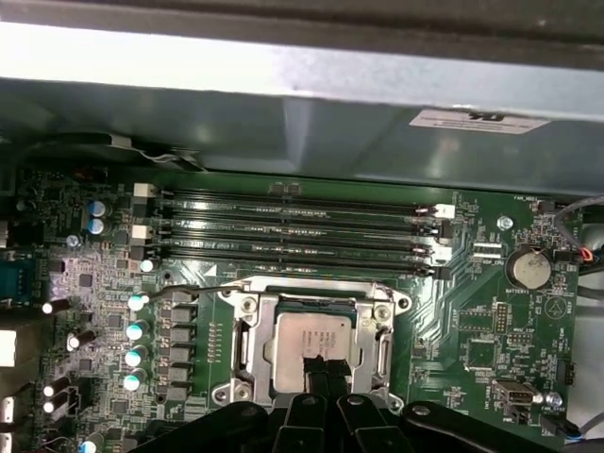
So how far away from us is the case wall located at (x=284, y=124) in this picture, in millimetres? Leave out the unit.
117
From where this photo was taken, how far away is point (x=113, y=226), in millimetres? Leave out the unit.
196
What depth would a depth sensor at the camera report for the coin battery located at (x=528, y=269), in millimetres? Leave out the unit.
196
